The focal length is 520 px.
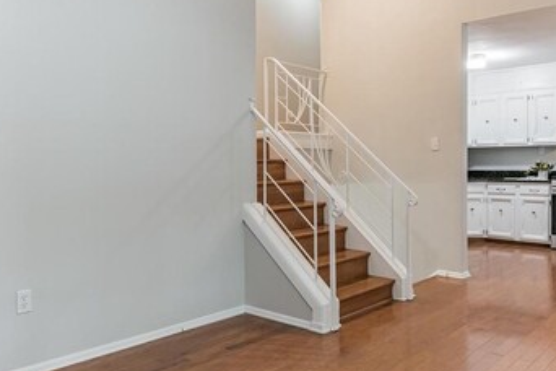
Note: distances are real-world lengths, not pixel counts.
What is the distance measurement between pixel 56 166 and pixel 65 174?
0.23 feet

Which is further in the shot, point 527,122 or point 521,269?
point 527,122

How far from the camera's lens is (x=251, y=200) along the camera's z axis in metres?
3.97

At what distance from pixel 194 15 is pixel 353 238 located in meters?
2.21

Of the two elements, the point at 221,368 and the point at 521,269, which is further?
the point at 521,269

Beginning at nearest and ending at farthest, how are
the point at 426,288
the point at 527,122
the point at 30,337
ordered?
the point at 30,337 < the point at 426,288 < the point at 527,122

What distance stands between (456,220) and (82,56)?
356 cm

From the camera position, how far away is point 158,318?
3375mm

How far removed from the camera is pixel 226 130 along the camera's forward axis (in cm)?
378

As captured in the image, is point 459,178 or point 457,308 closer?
point 457,308

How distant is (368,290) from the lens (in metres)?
3.91

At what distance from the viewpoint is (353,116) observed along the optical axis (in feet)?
18.1

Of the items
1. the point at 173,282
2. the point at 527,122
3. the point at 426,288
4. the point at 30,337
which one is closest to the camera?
the point at 30,337

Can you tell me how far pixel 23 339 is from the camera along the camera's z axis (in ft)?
9.12

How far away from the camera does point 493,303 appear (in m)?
4.07

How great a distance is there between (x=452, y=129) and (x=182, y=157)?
2672 millimetres

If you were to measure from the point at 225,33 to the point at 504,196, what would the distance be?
4872 mm

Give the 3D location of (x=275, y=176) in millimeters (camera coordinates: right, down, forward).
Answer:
(-17, -84, 4706)

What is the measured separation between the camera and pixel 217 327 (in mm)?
3561

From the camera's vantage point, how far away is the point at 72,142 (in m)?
2.93

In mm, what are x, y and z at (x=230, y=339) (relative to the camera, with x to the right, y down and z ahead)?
(-302, 979, 3332)

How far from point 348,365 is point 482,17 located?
347 cm

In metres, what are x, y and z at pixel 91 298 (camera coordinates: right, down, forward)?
(-1.07, 0.65, 3.04)
